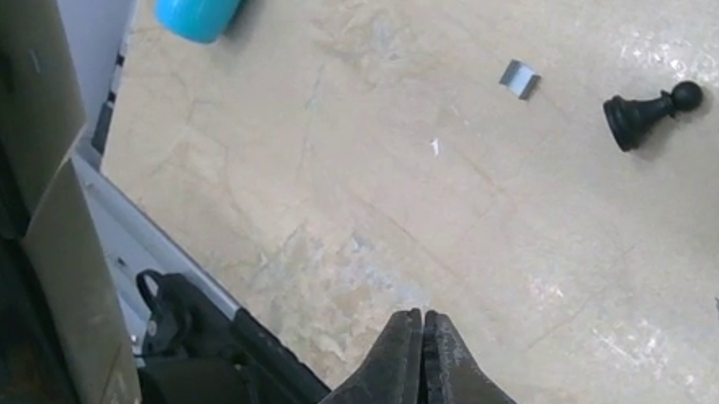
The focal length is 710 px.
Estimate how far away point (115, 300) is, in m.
0.121
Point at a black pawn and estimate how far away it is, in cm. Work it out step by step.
Position in the image: (631, 116)
Edges: (611, 129), (698, 86)
Span in the image = √((698 − 611)² + (129 − 86)²) = 97 px
Real span ≈ 3.3 cm
Distance from the camera = focal length × real span ÷ span in the image = 710 × 3.3 ÷ 97 = 24.2 cm
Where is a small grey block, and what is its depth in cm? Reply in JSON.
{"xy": [520, 76], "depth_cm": 29.8}
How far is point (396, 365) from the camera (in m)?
0.107
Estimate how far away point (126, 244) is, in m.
0.499
